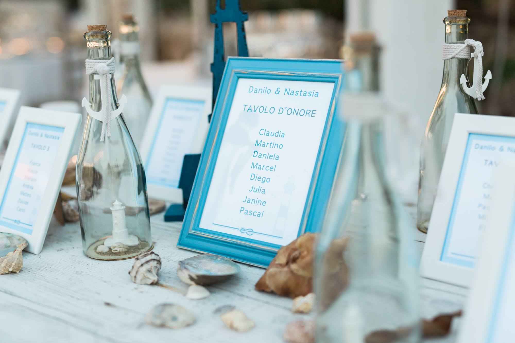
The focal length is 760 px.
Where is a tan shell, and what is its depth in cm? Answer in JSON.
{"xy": [291, 269], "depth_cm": 90.1}
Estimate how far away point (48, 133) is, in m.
1.120
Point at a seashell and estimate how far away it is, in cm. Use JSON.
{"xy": [206, 269], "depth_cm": 94.2}
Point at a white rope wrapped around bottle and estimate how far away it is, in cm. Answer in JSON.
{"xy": [104, 89], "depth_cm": 100.3}
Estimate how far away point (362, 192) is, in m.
0.780
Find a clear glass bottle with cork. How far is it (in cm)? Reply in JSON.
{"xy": [108, 165], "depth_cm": 103.7}
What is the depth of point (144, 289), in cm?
94.0
